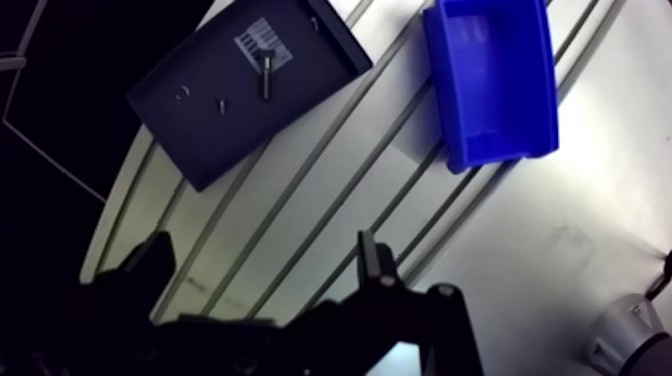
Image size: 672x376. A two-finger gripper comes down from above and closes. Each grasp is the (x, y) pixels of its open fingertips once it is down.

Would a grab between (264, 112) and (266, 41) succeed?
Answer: Yes

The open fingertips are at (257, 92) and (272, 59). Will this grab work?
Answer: No

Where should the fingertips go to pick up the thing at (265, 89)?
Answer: [[247, 74], [283, 78]]

